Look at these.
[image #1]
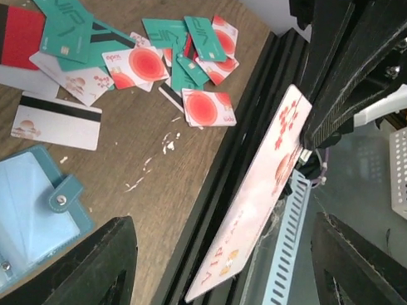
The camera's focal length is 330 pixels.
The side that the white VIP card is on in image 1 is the left.
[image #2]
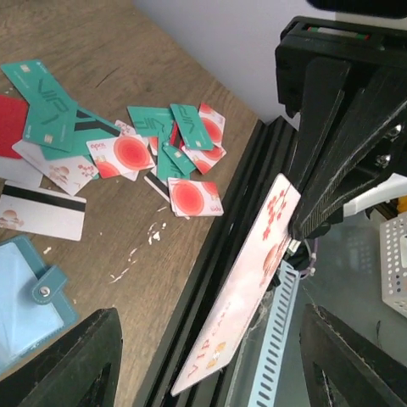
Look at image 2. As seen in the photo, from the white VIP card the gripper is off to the right.
